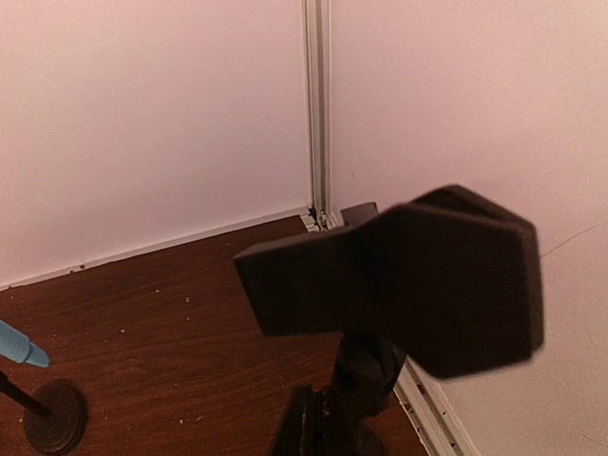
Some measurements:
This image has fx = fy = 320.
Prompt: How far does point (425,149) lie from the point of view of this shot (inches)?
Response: 11.6

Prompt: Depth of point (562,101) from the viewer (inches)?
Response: 5.5

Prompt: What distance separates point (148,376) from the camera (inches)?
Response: 13.8

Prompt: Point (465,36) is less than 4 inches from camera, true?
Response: no

